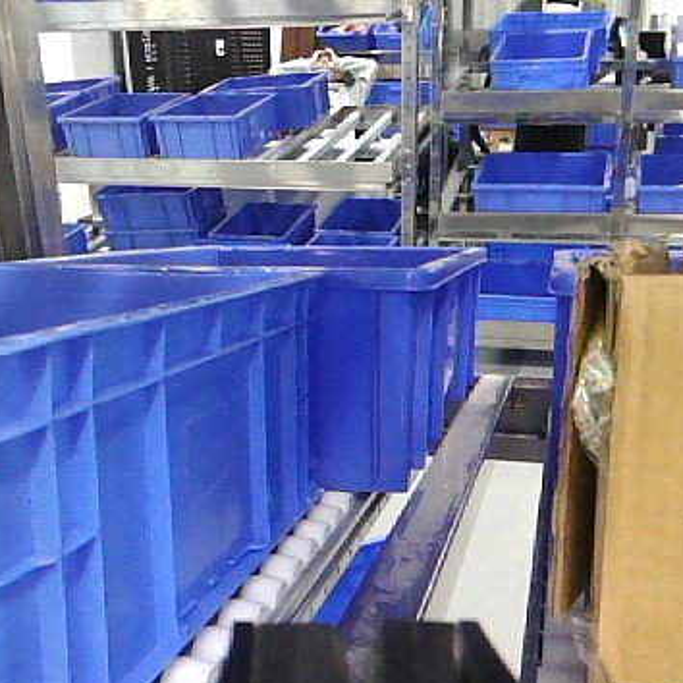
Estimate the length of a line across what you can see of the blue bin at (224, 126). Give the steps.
Real span ≈ 35.4 cm
Edge pixels: (155, 126), (273, 126)
Apparent span = 273 - 155 = 118 px
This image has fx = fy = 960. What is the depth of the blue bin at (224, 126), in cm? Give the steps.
Distance = focal length × real span / apparent span = 960 × 35.4 / 118 = 288.0 cm
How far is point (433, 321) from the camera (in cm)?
74.2
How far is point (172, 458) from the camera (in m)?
0.433
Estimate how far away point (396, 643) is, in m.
0.107
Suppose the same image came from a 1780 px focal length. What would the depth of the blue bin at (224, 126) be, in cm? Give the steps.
Distance = focal length × real span / apparent span = 1780 × 35.4 / 118 = 534.0 cm
